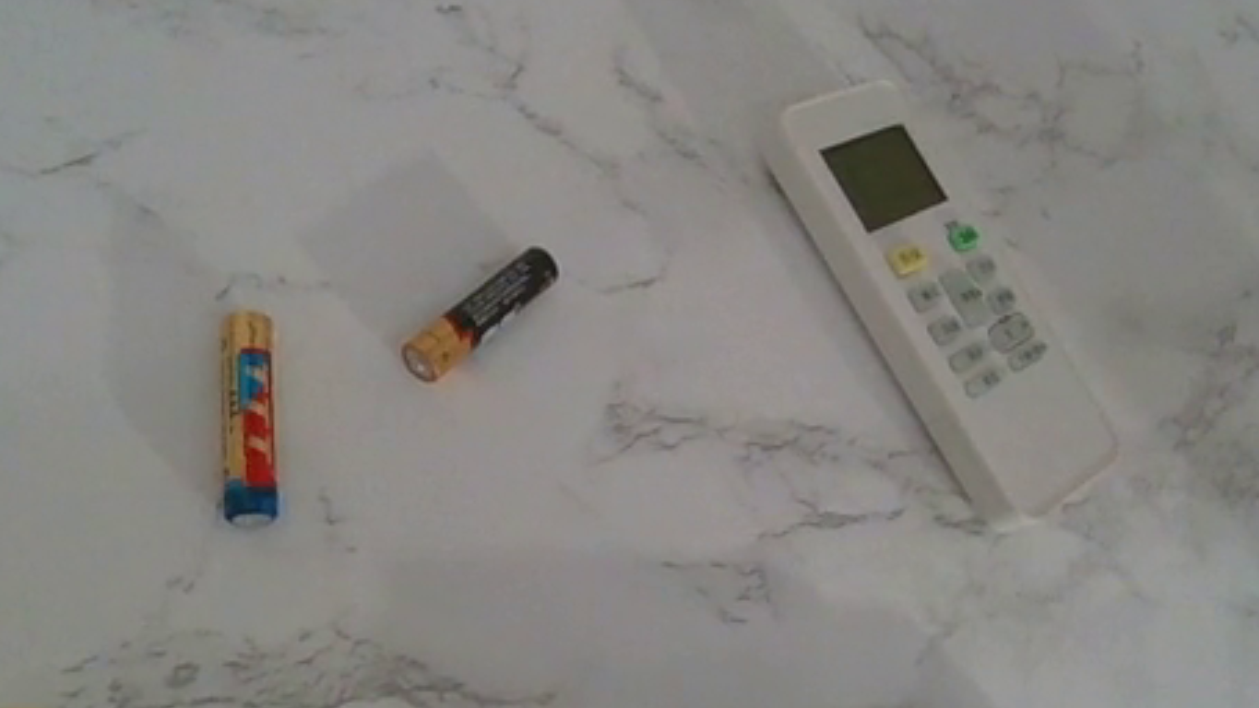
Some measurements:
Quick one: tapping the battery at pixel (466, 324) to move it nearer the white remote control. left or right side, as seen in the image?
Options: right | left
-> left
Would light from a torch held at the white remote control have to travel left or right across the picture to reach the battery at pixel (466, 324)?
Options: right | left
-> left
